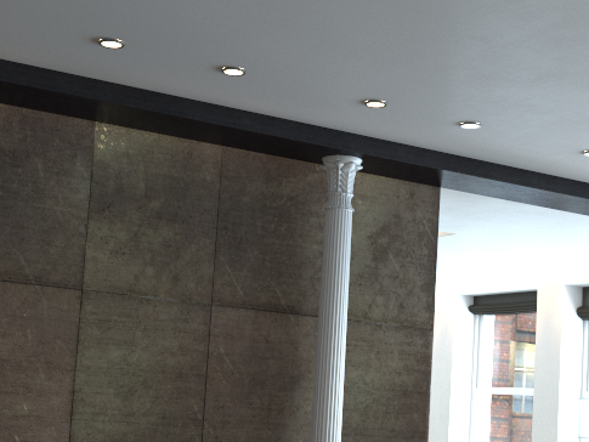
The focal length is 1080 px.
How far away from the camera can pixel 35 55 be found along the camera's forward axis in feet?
16.2

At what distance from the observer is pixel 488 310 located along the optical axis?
43.5ft

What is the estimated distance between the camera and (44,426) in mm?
5363

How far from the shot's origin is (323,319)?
599 cm

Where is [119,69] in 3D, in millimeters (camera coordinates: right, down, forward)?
(-825, -710, 5100)

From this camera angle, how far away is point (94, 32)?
4.60m

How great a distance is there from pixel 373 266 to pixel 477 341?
736cm

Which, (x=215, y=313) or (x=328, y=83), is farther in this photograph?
(x=215, y=313)

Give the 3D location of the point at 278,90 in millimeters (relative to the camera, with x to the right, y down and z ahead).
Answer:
(-79, -631, 5286)

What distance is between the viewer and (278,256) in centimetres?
618

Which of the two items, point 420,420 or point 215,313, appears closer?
point 215,313

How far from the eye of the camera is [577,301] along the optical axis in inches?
473

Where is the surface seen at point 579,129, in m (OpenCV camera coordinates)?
(1.47, -0.47, 5.67)

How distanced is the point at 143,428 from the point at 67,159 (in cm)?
147

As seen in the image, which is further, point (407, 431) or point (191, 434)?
point (407, 431)

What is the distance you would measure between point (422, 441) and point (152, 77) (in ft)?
9.35

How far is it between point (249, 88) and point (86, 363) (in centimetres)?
164

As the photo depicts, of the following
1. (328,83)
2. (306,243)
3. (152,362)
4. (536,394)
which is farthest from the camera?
(536,394)

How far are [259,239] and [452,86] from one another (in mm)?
1582

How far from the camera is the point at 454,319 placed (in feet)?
44.1

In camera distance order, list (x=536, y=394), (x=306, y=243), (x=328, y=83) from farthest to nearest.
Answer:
(x=536, y=394) → (x=306, y=243) → (x=328, y=83)

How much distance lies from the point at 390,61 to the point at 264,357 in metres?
2.04

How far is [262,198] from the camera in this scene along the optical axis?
6172mm
